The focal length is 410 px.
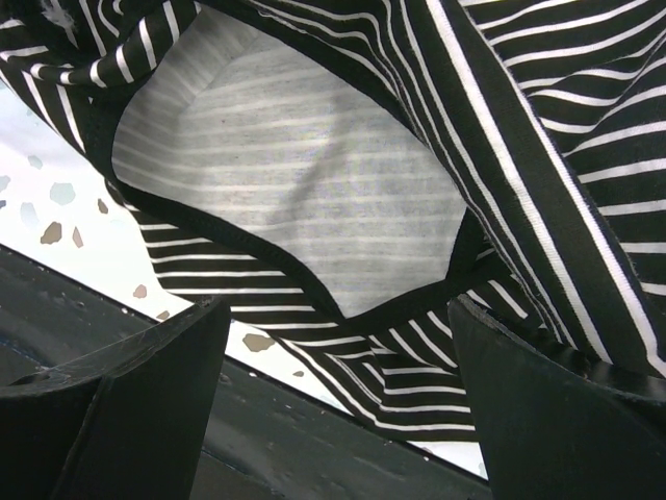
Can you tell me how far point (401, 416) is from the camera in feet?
0.666

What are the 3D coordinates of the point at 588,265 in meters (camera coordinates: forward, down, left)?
(0.081, 0.002, -0.049)

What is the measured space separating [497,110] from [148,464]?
10.4 centimetres

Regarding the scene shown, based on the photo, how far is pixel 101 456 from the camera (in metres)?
0.072

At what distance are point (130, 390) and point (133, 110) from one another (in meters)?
0.139

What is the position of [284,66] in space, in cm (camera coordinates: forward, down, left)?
(16.6, -7.8, 2.3)

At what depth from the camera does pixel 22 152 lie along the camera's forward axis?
25.6cm

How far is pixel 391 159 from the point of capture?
17.7 centimetres

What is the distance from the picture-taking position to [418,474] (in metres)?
0.223

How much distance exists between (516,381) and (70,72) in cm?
16.1

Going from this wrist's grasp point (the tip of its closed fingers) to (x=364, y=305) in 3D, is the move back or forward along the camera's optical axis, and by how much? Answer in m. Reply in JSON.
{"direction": "forward", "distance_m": 0.052}

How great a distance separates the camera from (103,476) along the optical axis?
7.3cm

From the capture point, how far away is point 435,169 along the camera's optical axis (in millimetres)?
175

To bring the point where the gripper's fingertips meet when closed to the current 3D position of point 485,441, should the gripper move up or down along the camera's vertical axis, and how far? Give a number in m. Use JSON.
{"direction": "down", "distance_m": 0.034}

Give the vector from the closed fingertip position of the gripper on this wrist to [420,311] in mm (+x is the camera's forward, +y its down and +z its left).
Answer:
(32, 7, -37)

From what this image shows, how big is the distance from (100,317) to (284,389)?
12.7cm

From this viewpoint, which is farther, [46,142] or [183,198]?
[46,142]

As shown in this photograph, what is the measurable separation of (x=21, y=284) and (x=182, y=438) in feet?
0.775

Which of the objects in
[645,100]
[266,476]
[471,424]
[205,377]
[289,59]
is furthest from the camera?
[266,476]

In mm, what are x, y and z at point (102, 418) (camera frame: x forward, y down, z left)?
(72, 29, 42)

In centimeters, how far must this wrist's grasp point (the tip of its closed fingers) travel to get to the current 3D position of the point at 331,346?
7.1

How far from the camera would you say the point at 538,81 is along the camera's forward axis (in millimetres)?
136

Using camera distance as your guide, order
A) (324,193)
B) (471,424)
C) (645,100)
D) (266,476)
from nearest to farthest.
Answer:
(645,100) < (324,193) < (471,424) < (266,476)

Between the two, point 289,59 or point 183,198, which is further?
point 183,198

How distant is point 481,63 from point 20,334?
32.4 cm

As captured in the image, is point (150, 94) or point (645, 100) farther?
point (150, 94)

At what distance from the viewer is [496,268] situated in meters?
0.174
